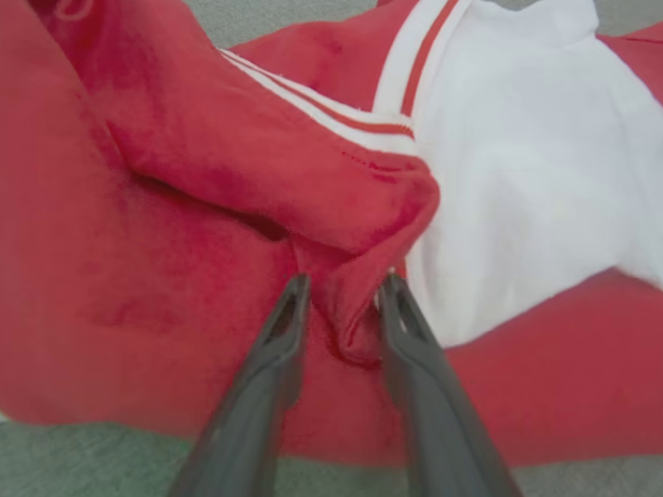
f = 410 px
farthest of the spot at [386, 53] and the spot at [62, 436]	The spot at [386, 53]
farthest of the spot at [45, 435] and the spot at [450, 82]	The spot at [450, 82]
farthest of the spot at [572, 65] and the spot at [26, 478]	The spot at [572, 65]
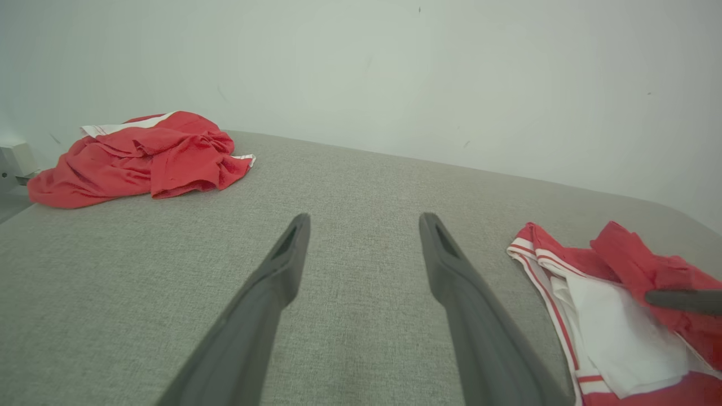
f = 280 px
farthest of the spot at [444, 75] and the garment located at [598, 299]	The spot at [444, 75]
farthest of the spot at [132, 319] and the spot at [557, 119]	The spot at [557, 119]
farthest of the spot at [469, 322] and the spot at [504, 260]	The spot at [504, 260]
